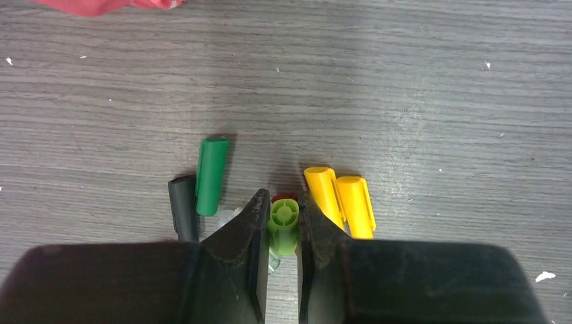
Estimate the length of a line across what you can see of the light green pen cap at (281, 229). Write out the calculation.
Actual size ≈ 2.4 cm
Edge pixels: (280, 254), (284, 199)
Size in pixels = √((284 - 280)² + (254 - 199)²) = 55 px
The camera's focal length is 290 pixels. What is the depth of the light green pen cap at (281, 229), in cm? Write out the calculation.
Depth = focal length × actual size / size in pixels = 290 × 2.4 / 55 = 12.7 cm
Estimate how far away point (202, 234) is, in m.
0.166
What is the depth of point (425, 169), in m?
0.149
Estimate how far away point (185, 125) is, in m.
0.146
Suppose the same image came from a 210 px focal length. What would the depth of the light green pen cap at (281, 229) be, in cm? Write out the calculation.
Depth = focal length × actual size / size in pixels = 210 × 2.4 / 55 = 9.2 cm
